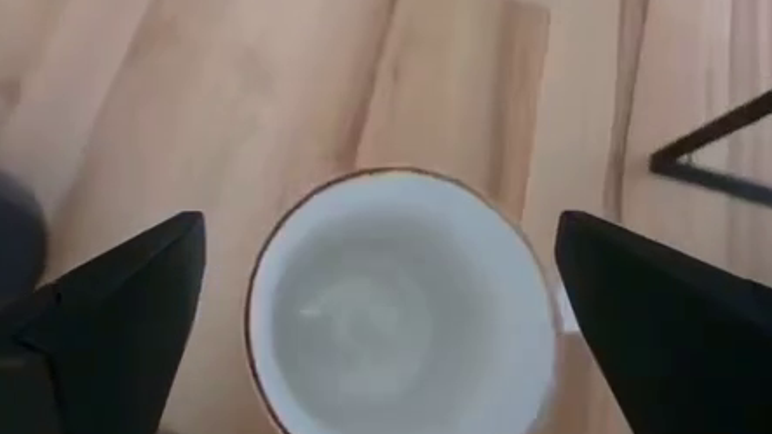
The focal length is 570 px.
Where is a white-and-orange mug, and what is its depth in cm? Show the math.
Location: (392, 316)
Endpoints: (246, 306), (549, 306)
Apparent size = 549 - 246 = 303 px
True size ≈ 9.0 cm
Distance = focal length × true size / apparent size = 570 × 9.0 / 303 = 16.9 cm
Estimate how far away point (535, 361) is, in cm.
16.3
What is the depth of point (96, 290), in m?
0.071
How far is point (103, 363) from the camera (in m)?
0.068
